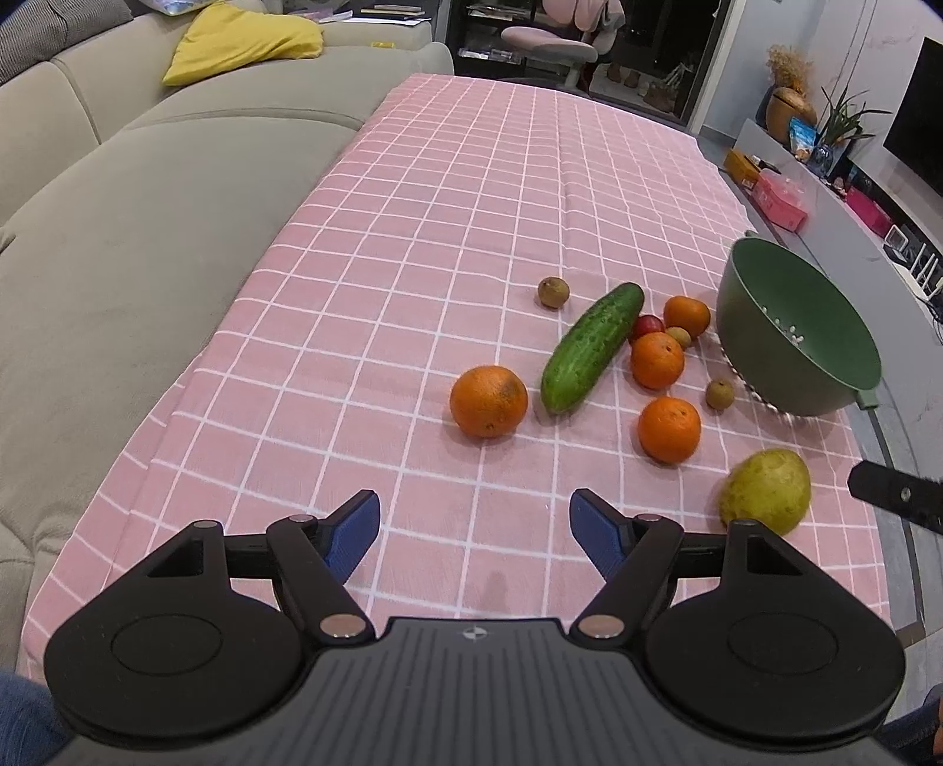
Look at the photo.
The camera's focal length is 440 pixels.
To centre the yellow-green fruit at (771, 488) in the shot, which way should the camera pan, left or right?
right
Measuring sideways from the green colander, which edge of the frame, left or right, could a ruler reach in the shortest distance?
right
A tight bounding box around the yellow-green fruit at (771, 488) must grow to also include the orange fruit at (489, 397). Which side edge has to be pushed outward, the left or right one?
left
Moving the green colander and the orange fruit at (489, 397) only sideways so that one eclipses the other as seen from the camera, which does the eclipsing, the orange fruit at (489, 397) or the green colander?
the orange fruit
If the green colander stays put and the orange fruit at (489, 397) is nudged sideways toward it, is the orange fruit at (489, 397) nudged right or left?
right
